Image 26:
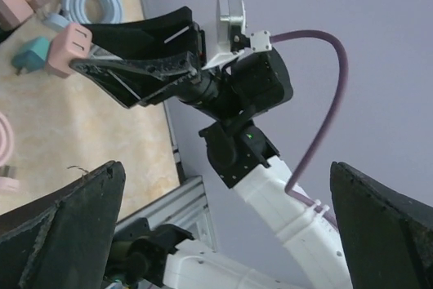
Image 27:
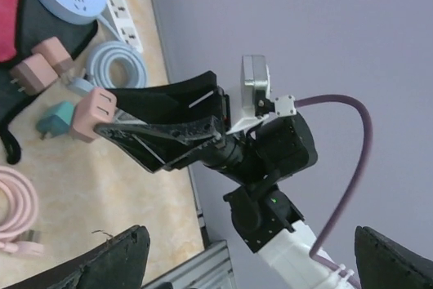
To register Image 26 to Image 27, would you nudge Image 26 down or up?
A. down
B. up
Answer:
A.
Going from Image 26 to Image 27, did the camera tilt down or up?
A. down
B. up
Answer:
B.
